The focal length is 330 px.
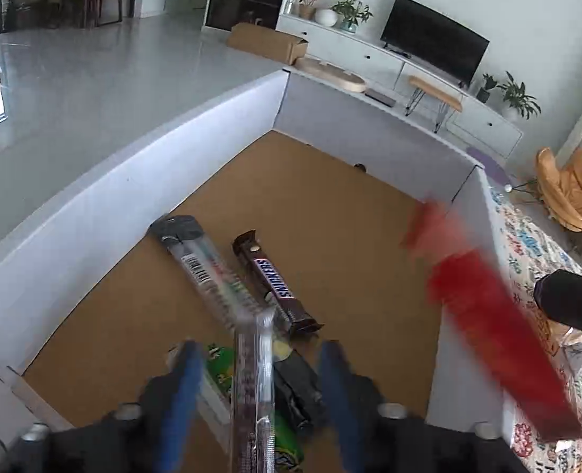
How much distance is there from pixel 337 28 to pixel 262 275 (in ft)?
9.702

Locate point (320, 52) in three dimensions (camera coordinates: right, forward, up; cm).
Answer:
(29.5, 256.8, 163.4)

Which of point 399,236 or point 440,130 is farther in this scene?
point 440,130

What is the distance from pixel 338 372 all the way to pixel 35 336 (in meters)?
0.201

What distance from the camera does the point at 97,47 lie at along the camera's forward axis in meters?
2.105

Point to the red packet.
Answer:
(487, 320)

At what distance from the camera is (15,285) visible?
134mm

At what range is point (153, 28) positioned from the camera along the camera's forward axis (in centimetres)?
273.4

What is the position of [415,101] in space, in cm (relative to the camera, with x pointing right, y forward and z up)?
(106.1, 245.2, 114.1)

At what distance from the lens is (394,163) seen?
1.436 feet

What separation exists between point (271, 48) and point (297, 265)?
2649 millimetres

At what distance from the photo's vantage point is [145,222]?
0.859 feet

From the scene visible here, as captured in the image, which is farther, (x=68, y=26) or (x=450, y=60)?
(x=68, y=26)

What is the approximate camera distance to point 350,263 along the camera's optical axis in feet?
1.069

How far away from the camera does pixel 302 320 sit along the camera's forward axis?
0.247 m

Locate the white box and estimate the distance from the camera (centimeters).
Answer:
(105, 198), 19.3 centimeters

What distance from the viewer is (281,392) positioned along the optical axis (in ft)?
0.664

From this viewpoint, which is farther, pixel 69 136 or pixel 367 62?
pixel 367 62

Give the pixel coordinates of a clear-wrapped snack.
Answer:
(254, 410)

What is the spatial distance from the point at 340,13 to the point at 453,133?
1.424 meters
